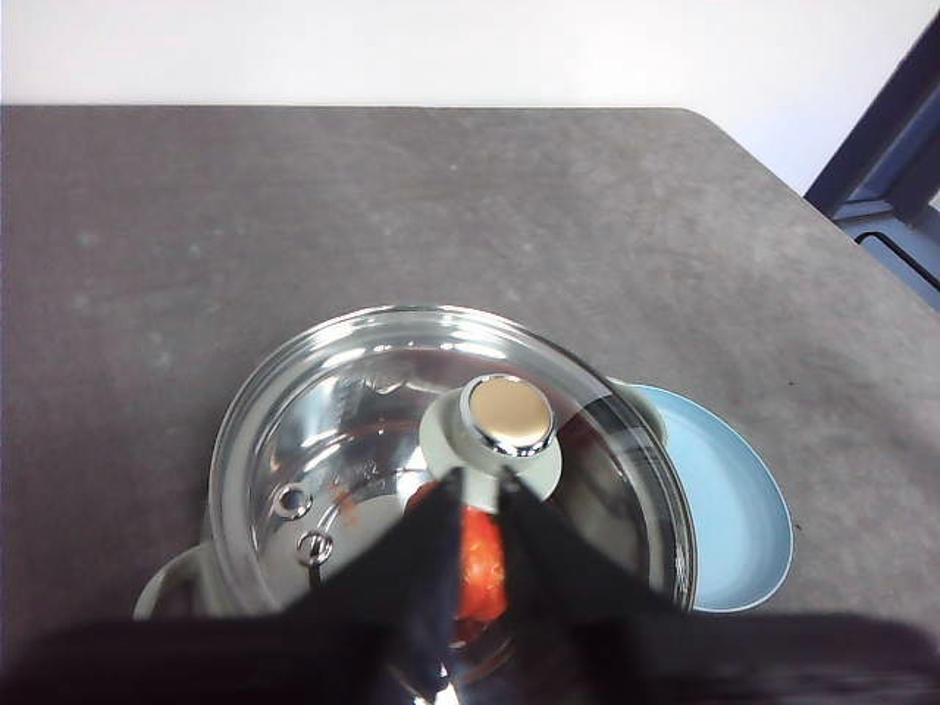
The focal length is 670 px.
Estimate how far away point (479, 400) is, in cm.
29.2
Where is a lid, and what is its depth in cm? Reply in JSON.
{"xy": [379, 395], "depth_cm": 38.8}
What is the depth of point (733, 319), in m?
0.76
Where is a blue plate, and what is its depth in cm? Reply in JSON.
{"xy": [736, 500], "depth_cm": 55.9}
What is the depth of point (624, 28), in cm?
96.5
